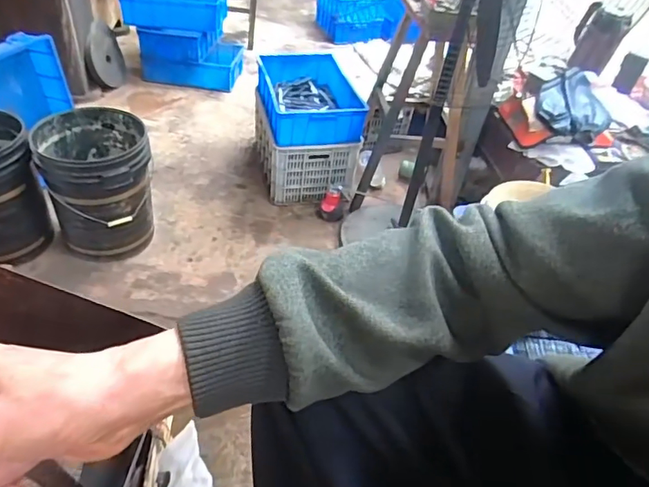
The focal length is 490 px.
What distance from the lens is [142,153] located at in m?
1.559

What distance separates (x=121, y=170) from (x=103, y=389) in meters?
1.406

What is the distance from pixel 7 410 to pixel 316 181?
73.47 inches

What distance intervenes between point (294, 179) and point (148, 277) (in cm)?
70.6

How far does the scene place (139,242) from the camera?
176.1 centimetres

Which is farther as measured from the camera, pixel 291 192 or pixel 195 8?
pixel 195 8

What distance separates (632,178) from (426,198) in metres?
1.959

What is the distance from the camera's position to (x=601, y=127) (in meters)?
1.618

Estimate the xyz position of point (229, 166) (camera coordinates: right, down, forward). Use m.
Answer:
(-0.457, -0.370, 2.324)

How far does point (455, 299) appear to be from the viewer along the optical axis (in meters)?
0.331

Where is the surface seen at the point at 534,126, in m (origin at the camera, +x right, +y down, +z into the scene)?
(0.663, -0.369, 1.599)

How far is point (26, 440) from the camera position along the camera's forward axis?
0.230m

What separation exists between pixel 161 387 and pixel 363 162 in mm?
1867

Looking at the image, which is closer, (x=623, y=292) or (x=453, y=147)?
(x=623, y=292)

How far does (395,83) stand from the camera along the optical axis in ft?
8.167

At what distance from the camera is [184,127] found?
8.320 ft

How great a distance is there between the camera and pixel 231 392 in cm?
29.3

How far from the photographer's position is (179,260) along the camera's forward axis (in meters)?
1.807

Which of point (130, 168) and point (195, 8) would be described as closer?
point (130, 168)

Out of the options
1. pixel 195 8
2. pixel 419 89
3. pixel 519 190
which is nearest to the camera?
pixel 519 190

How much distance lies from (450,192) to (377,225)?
0.373 meters

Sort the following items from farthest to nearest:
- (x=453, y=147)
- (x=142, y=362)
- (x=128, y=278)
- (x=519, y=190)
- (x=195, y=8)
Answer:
1. (x=195, y=8)
2. (x=453, y=147)
3. (x=128, y=278)
4. (x=519, y=190)
5. (x=142, y=362)

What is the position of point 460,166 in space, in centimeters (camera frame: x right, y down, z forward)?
(56.9, -32.4, 209.9)
